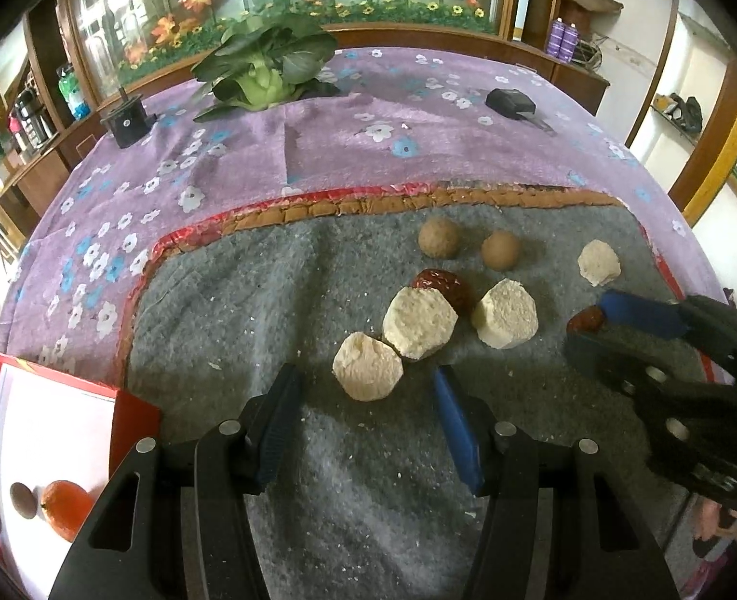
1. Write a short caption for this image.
Robot grippers over dried foods on a table
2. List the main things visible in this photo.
Gripper jaws, pale chunks, brown balls, leafy greens, open box, grey mat, floral tablecloth
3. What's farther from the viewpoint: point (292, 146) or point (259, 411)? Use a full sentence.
Of point (292, 146) and point (259, 411), the camera is farther from point (292, 146).
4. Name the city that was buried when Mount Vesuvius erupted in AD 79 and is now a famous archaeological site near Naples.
The city was Pompeii.
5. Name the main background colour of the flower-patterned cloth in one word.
Purple
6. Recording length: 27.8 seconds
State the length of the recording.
27.8 seconds
